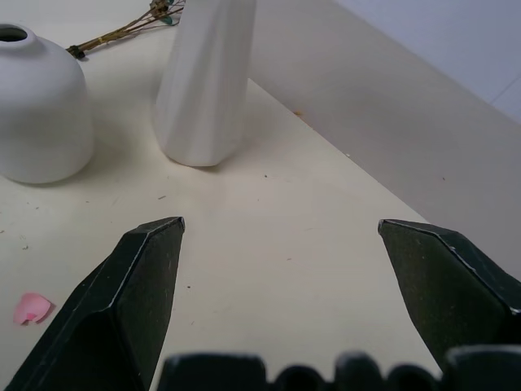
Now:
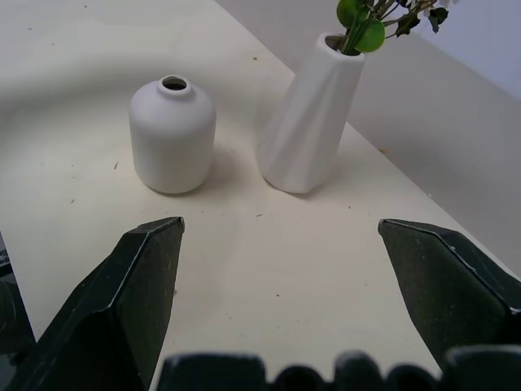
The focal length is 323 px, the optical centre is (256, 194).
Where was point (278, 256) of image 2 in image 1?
[187, 241]
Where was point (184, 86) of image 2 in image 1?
[24, 37]
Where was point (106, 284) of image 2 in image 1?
on the gripper
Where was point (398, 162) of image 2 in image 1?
[313, 124]
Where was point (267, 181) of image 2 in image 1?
[167, 155]
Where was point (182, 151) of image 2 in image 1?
[40, 125]
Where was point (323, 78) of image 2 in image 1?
[211, 21]
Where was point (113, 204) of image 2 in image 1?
out of view
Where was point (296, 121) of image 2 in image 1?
[188, 79]
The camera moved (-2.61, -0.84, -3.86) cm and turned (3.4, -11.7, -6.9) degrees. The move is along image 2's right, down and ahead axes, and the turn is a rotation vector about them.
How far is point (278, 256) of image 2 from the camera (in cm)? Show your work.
Match in image 1: (187, 241)
Lens distortion: small
With the camera's turn undone = (187, 241) rotated by (-3.4, 11.7, 6.9) degrees = (247, 255)
Shift in x = 247 - 278 = -31 px
Pixels from centre = 247 - 256 = -9 px
Depth = (focal length × move right - pixels from centre × move ahead) / shift = (323 × (-2.61) - (-9) × (-3.86)) / (-31) = (-843.03 - 34.74) / (-31) = -877.77 / (-31) = 28.3 cm
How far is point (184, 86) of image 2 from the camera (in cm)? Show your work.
Match in image 1: (24, 37)
Lens distortion: small
With the camera's turn undone = (24, 37) rotated by (-3.4, 11.7, 6.9) degrees = (133, 56)
Shift in x = 133 - 184 = -51 px
Pixels from centre = 133 - 256 = -123 px
Depth = (focal length × move right - pixels from centre × move ahead) / shift = (323 × (-2.61) - (-123) × (-3.86)) / (-51) = (-843.03 - 474.78) / (-51) = -1317.81 / (-51) = 25.8 cm
